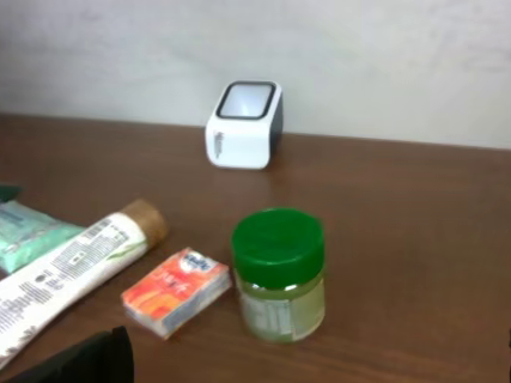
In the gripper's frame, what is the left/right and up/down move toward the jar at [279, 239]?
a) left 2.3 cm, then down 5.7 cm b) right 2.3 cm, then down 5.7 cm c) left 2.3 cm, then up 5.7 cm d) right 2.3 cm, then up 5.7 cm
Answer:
a
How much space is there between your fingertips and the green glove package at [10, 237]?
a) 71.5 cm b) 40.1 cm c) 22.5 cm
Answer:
b
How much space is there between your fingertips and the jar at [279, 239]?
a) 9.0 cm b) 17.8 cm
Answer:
b
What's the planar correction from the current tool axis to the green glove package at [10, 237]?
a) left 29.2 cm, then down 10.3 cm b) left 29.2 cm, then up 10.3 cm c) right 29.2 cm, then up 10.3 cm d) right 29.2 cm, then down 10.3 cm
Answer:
a
